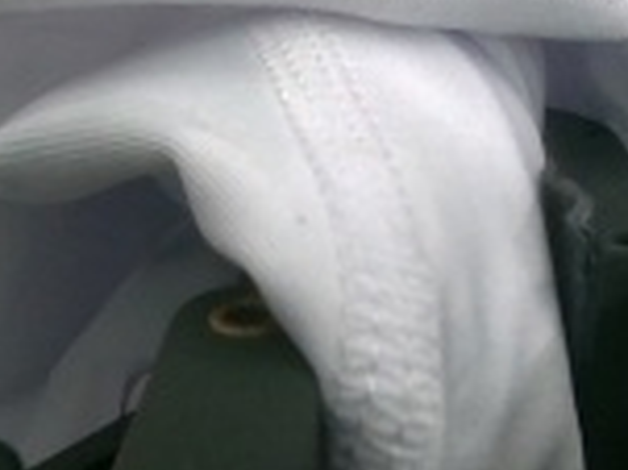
Q: What's the length of the vector from pixel (592, 205) to pixel (363, 401), in m? A rough figure will do. Answer in a sentence.
A: The Euclidean distance from pixel (592, 205) to pixel (363, 401) measures 0.03 meters.
Q: What's the length of the vector from pixel (600, 434) to pixel (180, 384), in m? A rough figure will do. Answer in a sentence.
A: The Euclidean distance from pixel (600, 434) to pixel (180, 384) measures 0.04 meters.
Q: What's the length of the vector from pixel (600, 413) to pixel (214, 351), in m? A rough figure will do. Answer in a sentence.
A: The Euclidean distance from pixel (600, 413) to pixel (214, 351) measures 0.04 meters.
Q: Pixel (214, 351) is how far from the camera, in m? A rough figure will do. Answer in a sentence.
A: In camera coordinates, pixel (214, 351) has a depth of 0.08 meters.
Q: What's the range from the camera to pixel (600, 434), in m? A rough figure will do. Answer in a sentence.
A: The picture puts pixel (600, 434) at a depth of 0.09 meters.
Q: Camera distance of pixel (180, 384), in m? A rough figure will do. Answer in a sentence.
A: Relative to the camera, pixel (180, 384) sits at a depth of 0.07 meters.
Q: Camera-to-pixel (592, 205) range, in m? A rough figure will do. Answer in a sentence.
A: The depth of pixel (592, 205) is 0.09 meters.
